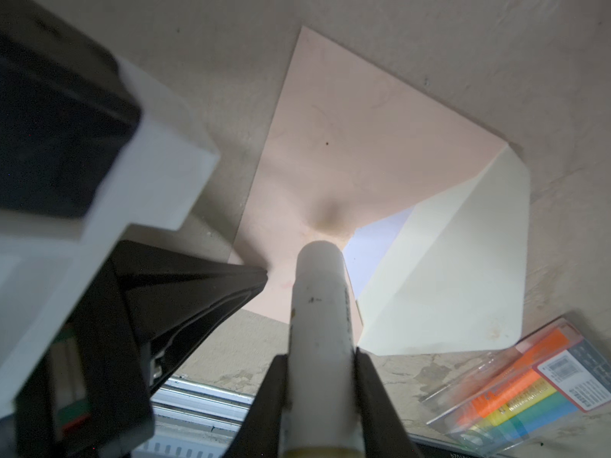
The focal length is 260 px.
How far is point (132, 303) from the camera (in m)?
0.101
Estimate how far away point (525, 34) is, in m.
0.112
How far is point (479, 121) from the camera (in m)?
0.128
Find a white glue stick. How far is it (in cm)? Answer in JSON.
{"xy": [323, 431], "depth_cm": 6.8}
